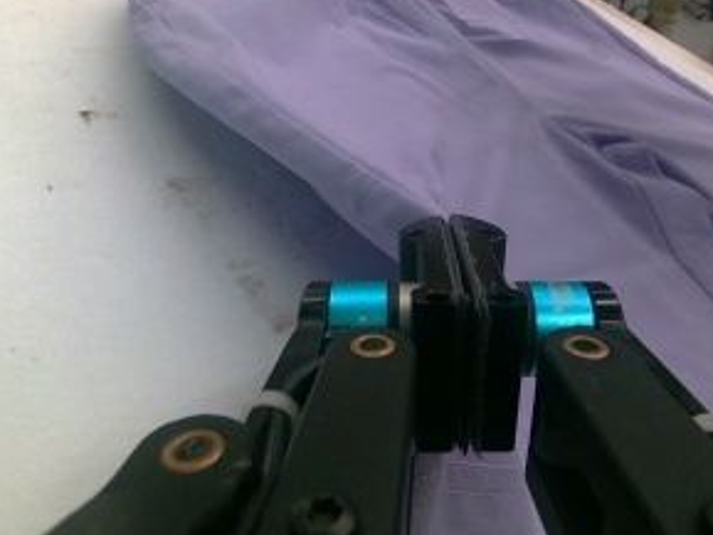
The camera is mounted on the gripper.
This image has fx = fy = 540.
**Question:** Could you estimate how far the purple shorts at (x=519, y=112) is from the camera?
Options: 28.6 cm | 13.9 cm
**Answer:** 28.6 cm

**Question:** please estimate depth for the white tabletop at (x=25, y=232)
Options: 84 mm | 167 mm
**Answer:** 167 mm

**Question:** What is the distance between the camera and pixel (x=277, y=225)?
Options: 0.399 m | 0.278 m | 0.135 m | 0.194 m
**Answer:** 0.194 m

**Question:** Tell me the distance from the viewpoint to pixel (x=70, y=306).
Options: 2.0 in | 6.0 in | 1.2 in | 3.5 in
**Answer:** 6.0 in

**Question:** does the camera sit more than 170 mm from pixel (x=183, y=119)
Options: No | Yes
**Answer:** Yes

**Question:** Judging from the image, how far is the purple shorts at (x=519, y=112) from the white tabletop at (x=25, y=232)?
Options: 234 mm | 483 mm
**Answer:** 234 mm

